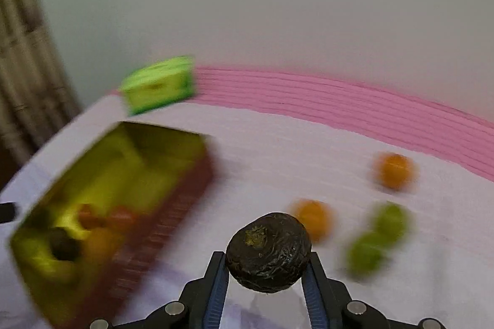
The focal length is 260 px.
Counting objects from the left edge of the photo, would the green tomato at pixel (390,223) be counted before the dark fruit at pixel (269,253)? -> no
Is the green tomato at pixel (390,223) closer to the image's left edge than to its right edge? -> no
